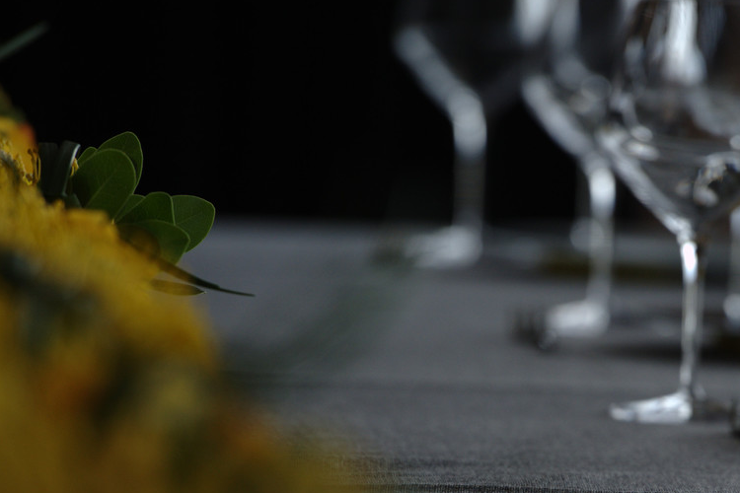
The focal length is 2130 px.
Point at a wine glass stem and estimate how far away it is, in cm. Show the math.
Pixel: (691, 312)
Edge pixels: (691, 402), (693, 236)
Size in pixels = sqrt((693 - 691)^2 + (402 - 236)^2) = 166 px
Physical size: about 9.9 cm
Distance from the camera = focal length * physical size / size in pixels = 2130 * 9.9 / 166 = 127.0 cm
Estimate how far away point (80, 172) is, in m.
0.872
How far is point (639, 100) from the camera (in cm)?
123.6
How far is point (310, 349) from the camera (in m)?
0.695
